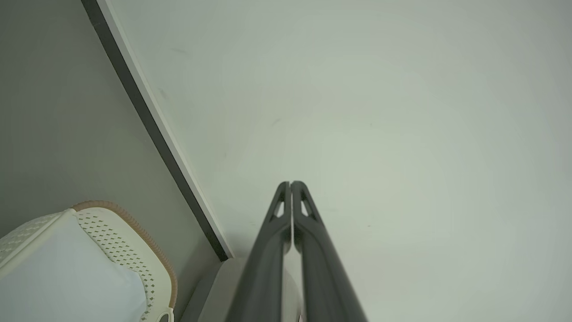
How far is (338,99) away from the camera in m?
0.530

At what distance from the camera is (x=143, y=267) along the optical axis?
456 millimetres

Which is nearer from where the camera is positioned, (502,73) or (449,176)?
(502,73)

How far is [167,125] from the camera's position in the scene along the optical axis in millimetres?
615

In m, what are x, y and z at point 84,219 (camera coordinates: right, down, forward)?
(-0.361, 0.088, 0.376)

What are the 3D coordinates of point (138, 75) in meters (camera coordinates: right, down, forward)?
(-0.372, -0.238, 0.540)

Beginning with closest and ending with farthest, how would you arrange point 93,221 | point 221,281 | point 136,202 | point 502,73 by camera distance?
point 93,221, point 502,73, point 136,202, point 221,281

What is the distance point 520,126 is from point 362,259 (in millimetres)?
611

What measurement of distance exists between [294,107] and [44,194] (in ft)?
1.756

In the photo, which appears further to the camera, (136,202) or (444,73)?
(136,202)

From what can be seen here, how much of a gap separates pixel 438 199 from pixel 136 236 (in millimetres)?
779

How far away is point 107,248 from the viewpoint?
43.1 cm

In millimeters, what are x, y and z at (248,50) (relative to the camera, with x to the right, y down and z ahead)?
(-86, -273, 496)

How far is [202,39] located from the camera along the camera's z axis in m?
0.493

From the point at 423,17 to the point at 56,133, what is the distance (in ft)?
2.508

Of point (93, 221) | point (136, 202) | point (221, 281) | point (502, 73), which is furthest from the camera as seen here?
point (221, 281)

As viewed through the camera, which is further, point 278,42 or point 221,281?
point 221,281

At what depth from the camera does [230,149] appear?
635mm

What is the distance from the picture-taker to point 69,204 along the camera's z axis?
41.4cm

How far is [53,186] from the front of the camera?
391mm

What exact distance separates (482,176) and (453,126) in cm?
19.1

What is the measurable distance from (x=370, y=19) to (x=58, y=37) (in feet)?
2.112

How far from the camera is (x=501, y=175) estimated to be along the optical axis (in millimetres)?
577
